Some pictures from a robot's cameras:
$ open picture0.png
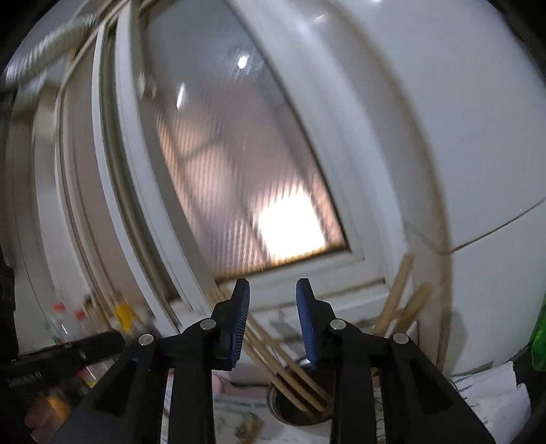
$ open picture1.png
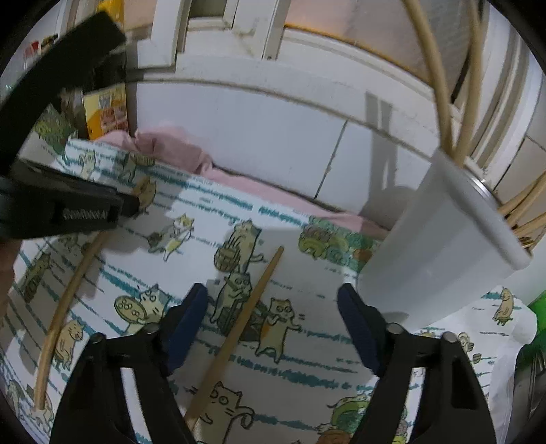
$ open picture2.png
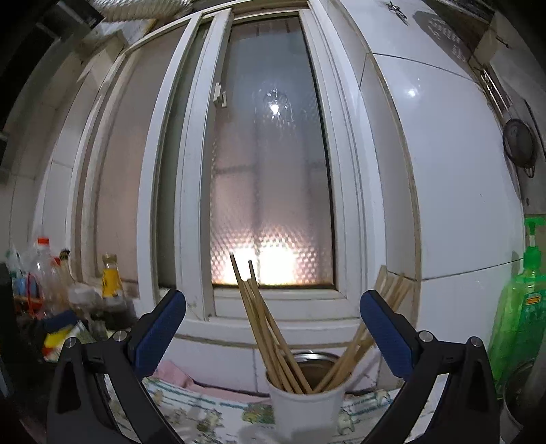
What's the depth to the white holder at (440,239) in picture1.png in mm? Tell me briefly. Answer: Roughly 75 millimeters.
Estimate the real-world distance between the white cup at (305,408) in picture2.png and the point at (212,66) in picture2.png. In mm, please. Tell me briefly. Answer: Estimated: 633 millimeters.
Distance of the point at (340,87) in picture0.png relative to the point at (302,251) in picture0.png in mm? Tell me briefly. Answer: ~241 millimeters
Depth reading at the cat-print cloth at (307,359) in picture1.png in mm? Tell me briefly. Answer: It's roughly 111 millimeters from the lens.
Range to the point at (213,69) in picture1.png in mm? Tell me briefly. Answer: Looks like 162 millimeters.
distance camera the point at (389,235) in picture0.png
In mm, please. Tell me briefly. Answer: Its depth is about 204 millimeters.
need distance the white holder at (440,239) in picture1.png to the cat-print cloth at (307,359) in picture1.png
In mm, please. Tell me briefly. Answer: About 101 millimeters, straight-line.
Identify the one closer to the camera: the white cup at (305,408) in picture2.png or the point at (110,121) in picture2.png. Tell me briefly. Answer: That's the white cup at (305,408) in picture2.png.
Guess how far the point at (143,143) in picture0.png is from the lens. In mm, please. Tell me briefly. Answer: Looks like 281 millimeters.
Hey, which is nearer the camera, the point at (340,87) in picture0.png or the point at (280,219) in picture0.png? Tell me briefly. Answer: The point at (340,87) in picture0.png is nearer the lens.
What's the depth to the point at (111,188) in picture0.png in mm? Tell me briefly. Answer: It's about 299 millimeters away.
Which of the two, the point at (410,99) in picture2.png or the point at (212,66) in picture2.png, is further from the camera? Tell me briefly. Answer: The point at (212,66) in picture2.png is further away.
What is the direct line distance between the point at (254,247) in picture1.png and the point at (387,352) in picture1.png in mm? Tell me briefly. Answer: Around 118 millimeters.
